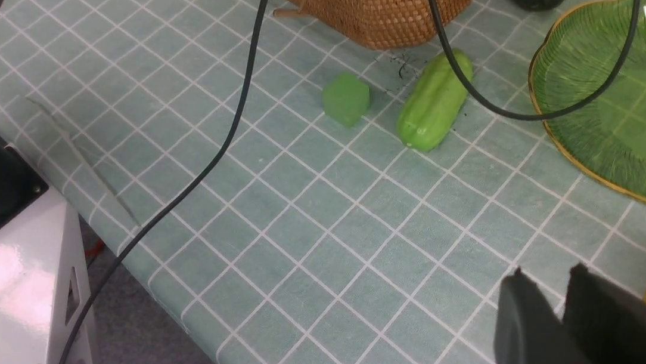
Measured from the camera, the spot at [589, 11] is 54.9 cm away.
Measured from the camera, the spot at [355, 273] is 47.6 cm away.
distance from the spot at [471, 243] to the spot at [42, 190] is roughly 43.6 cm
